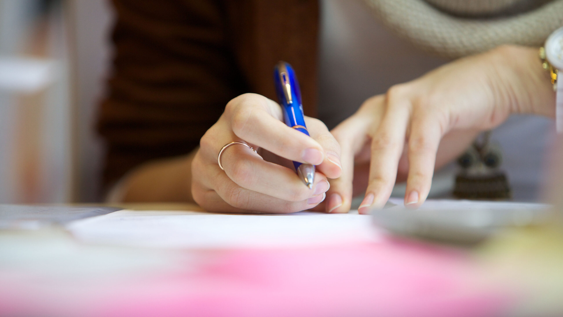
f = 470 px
> Depth reading at the blue pen at [293, 112]?
a: 28.8 centimeters
b: 14.1 centimeters
a
> please estimate depth for the thin gold ring at [228, 145]
a: 27.5 centimeters
b: 47.4 centimeters
a
> Which sits further from the lens, the pen clip at [285, 82] or the surface at [413, 26]?
a: the surface at [413, 26]
b: the pen clip at [285, 82]
a
> For my depth test, please say which of the dark ornament in background at [482, 172] and the surface at [448, 94] is the farther object.
a: the dark ornament in background at [482, 172]
b: the surface at [448, 94]
a
> depth of the surface at [487, 180]
a: 90.3 centimeters
b: 41.8 centimeters
b
> Tell me how far into the scene the surface at [317, 17] sits, measured from the camera.
a: 25.9 centimeters
b: 44.7 centimeters
b
> Find the real distance, not the image one, between the blue pen at [293, 112] and the thin gold ring at [228, 145].
a: 1.2 centimeters
b: 2.3 centimeters
c: 4.5 centimeters
c
